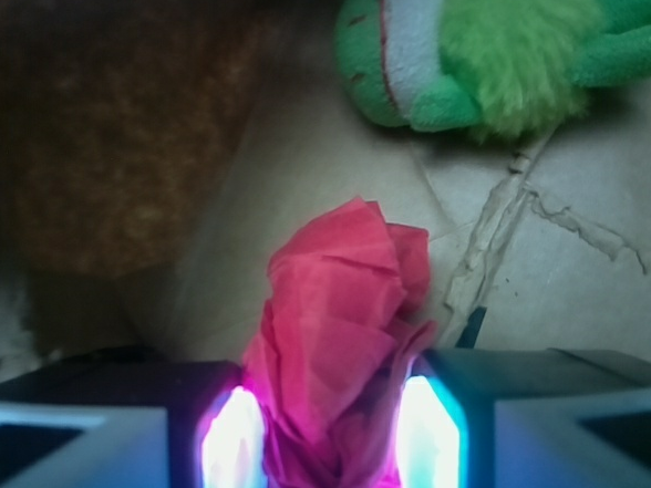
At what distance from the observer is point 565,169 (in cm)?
9.1

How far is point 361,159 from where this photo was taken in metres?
0.110

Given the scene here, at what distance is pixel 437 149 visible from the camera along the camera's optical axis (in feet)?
0.336

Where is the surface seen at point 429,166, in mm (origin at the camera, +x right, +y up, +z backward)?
(29, 22, -103)

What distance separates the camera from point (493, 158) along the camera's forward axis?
97 mm

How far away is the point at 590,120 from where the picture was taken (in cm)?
9.0

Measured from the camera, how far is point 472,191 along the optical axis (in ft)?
0.321

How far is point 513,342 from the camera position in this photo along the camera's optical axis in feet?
0.297

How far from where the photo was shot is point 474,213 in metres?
0.097

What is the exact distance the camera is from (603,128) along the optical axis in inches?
3.50

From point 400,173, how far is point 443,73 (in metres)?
0.028

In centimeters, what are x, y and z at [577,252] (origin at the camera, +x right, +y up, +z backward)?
(6.2, -0.2, -8.8)

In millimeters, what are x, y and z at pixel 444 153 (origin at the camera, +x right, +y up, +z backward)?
(33, 25, -102)

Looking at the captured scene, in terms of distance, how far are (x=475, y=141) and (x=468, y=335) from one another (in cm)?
5.2
